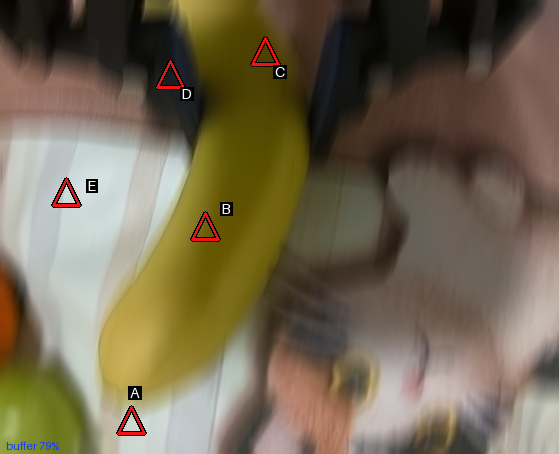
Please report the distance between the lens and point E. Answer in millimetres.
130 mm

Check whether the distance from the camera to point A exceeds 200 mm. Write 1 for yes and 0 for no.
0

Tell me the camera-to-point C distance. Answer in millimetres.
89 mm

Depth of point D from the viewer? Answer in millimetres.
68 mm

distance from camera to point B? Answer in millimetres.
82 mm

